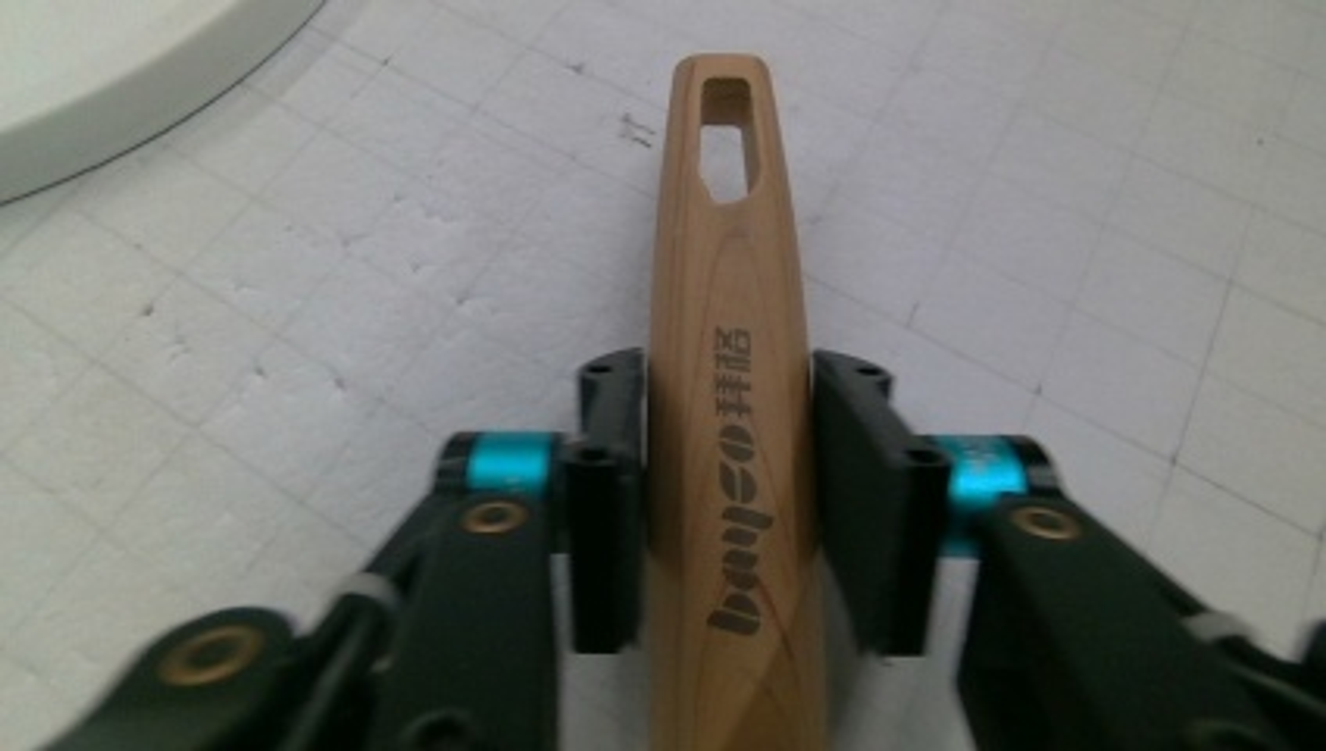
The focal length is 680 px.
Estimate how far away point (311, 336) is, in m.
0.120
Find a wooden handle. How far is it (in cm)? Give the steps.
Position in the image: (733, 586)
Endpoints: (647, 406), (807, 401)
Apparent size = sqrt((807 - 647)**2 + (406 - 401)**2) = 160 px
True size ~ 1.9 cm
Distance = focal length * true size / apparent size = 680 * 1.9 / 160 = 8.1 cm
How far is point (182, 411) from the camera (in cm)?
11.5
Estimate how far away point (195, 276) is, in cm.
12.4
